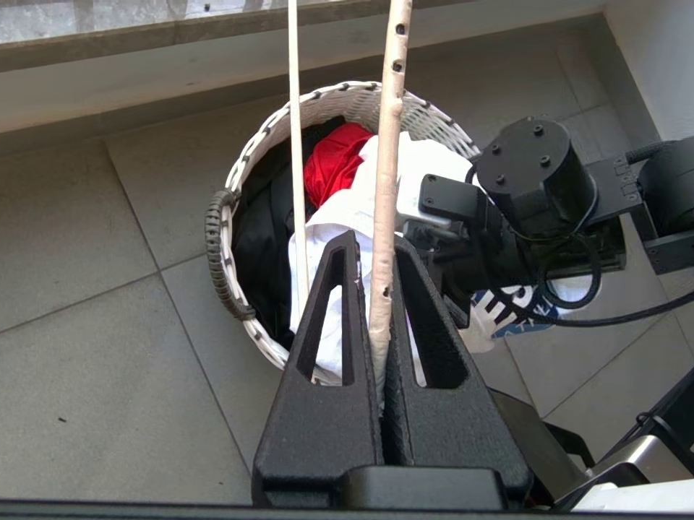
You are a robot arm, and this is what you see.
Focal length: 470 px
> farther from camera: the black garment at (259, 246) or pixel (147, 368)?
pixel (147, 368)
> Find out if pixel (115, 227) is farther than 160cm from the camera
No.
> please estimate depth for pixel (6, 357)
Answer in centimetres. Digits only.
62.1
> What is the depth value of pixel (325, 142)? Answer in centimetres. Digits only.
57.7
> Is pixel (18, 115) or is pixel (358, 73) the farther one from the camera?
pixel (358, 73)
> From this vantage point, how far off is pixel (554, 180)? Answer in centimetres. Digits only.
27.2
